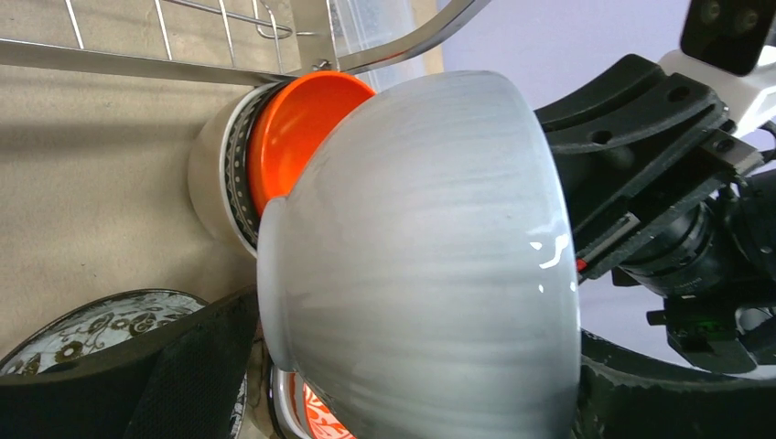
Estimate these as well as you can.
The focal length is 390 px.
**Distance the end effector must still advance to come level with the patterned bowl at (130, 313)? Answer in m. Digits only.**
0.013

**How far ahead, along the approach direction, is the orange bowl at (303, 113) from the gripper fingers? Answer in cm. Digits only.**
11.6

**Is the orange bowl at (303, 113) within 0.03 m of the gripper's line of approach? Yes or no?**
No

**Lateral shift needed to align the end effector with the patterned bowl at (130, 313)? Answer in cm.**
11.9 to the left

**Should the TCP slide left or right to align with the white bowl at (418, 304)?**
right

